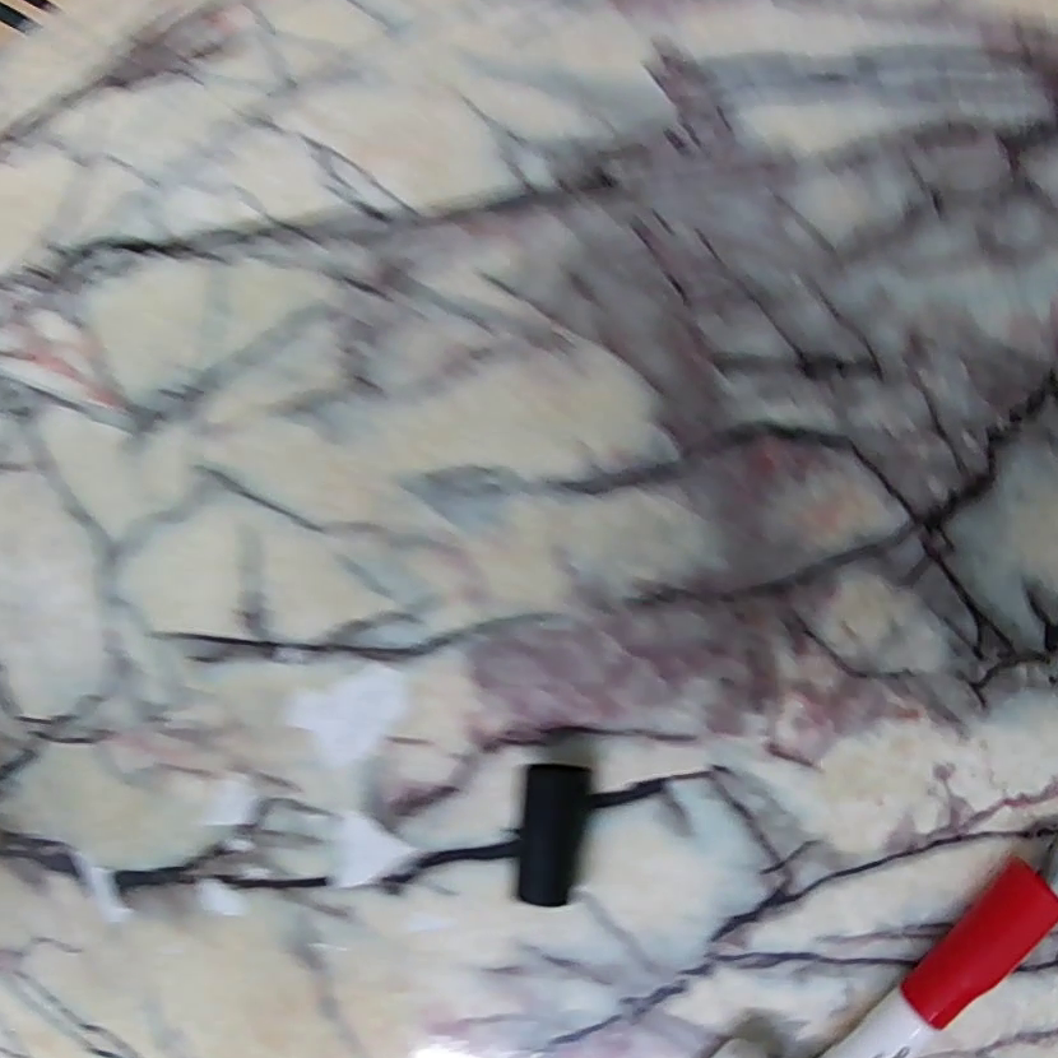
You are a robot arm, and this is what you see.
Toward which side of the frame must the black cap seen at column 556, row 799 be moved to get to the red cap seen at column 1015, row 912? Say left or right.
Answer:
right
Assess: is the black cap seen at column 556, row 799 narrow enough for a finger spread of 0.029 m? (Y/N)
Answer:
Y
